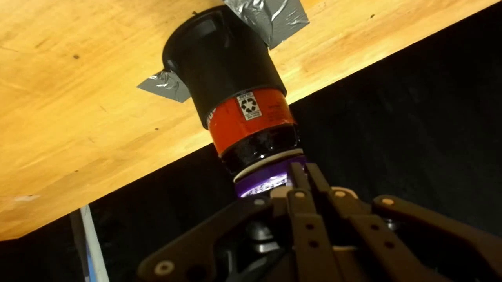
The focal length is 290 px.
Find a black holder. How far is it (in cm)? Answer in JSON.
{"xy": [215, 54], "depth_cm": 23.4}
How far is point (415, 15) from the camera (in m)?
0.385
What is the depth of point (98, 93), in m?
0.268
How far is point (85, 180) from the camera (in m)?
0.480
